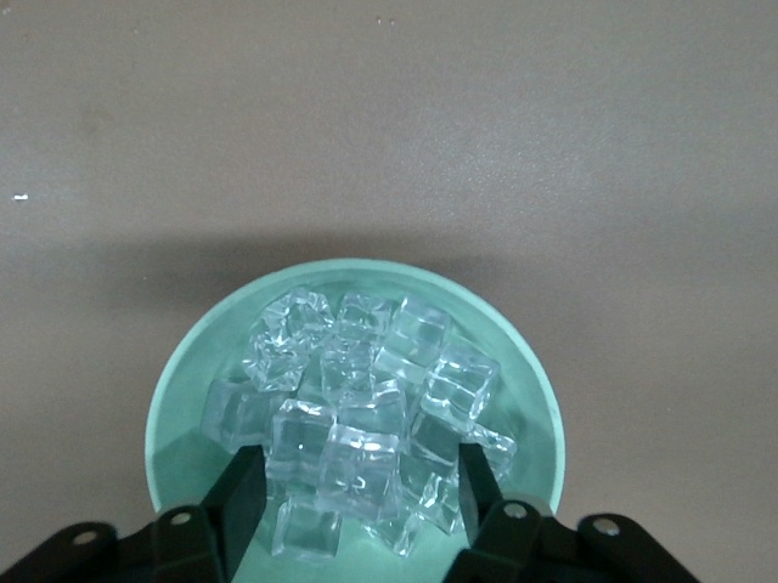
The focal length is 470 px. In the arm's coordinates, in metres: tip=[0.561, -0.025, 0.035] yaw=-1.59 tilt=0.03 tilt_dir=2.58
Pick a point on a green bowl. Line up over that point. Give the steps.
Green bowl: at (170, 412)
Where the gripper would land: (363, 443)
Offset right in the image ≈ -0.062 m
Offset up in the image ≈ 0.023 m
Image right, in the arm's axes = (cos(yaw), sin(yaw)) = (cos(-1.59), sin(-1.59)) = (-0.019, -1.000)
Image up, in the arm's axes = (-sin(yaw), cos(yaw)) = (1.000, -0.019)
Move = offset right × image right + offset up × image up = -0.062 × (-0.019, -1.000) + 0.023 × (1.000, -0.019) = (0.024, 0.062) m
Target = tip + move = (0.561, -0.025) + (0.024, 0.062) = (0.585, 0.037) m
Distance to move = √(0.024² + 0.062²) = 0.066 m
Already lined up (within 0.02 m)? 0.066 ≥ 0.02, so no
